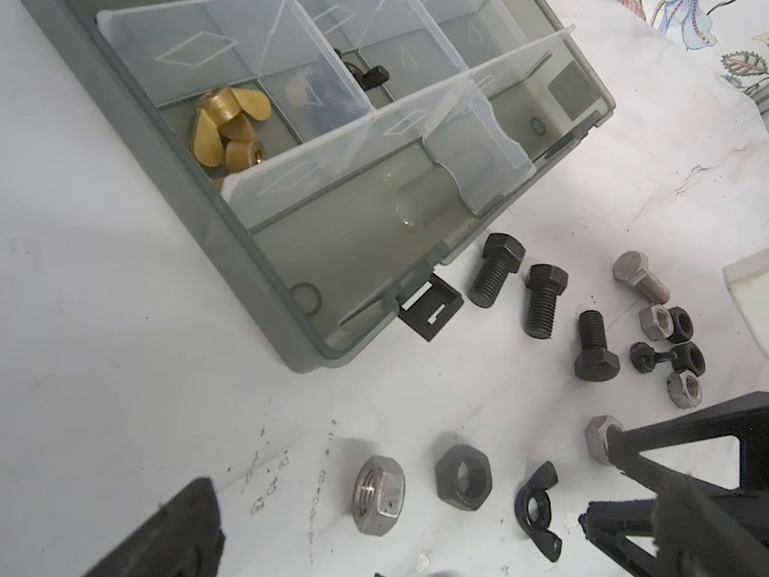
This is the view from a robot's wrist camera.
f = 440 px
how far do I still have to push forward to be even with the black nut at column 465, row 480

~7.9 centimeters

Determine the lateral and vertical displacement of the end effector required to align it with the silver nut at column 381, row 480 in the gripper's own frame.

2.1 centimeters to the left, then 6.5 centimeters down

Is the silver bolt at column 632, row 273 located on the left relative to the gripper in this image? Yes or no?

no

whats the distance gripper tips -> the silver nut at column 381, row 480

~8.8 centimeters

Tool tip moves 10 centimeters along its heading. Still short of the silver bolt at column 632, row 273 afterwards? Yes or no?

yes

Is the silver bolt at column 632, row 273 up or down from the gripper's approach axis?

down

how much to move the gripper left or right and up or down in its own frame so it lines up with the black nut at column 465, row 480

1.4 centimeters to the right, then 9.5 centimeters down

